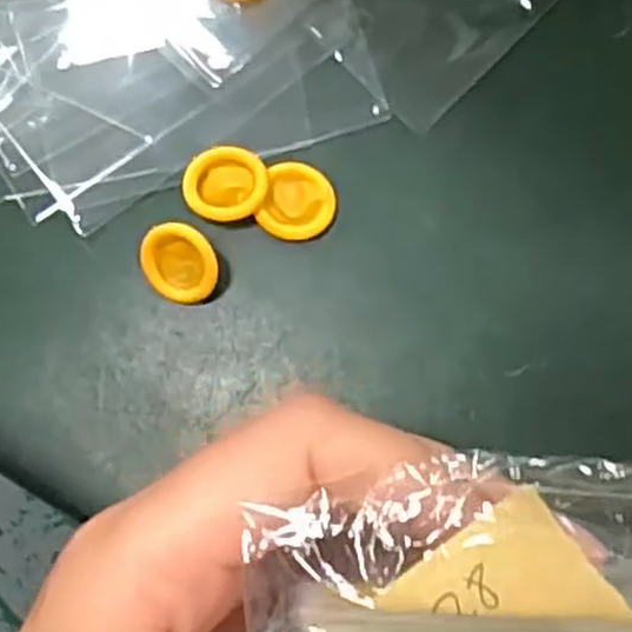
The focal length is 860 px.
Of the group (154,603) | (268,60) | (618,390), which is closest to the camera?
(154,603)

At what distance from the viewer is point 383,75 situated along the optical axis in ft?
0.728

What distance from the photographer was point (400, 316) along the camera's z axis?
213 millimetres

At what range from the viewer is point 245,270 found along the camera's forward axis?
0.713ft

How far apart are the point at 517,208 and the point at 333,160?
4.8 centimetres

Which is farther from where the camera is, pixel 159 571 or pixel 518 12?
pixel 518 12

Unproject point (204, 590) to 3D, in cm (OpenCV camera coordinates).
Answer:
(-1.9, 4.5, 14.3)

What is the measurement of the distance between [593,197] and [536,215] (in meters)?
0.015

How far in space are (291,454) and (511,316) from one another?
0.089 meters

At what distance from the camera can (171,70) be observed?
0.749ft

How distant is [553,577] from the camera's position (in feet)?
0.429

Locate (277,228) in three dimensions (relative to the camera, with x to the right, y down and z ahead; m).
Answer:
(-0.010, -0.022, 0.216)

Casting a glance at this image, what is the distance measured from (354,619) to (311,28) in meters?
0.153

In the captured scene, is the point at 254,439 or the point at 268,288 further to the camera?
the point at 268,288

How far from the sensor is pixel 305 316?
0.703ft

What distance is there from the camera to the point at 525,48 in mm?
221

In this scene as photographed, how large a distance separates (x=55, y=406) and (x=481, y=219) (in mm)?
117

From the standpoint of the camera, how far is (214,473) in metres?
0.144

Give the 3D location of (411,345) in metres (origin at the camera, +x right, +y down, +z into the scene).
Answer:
(0.024, 0.007, 0.212)

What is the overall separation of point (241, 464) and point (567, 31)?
0.480 ft

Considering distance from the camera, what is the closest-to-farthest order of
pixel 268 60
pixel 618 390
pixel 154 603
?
pixel 154 603, pixel 618 390, pixel 268 60

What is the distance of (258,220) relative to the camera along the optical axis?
21.7 centimetres
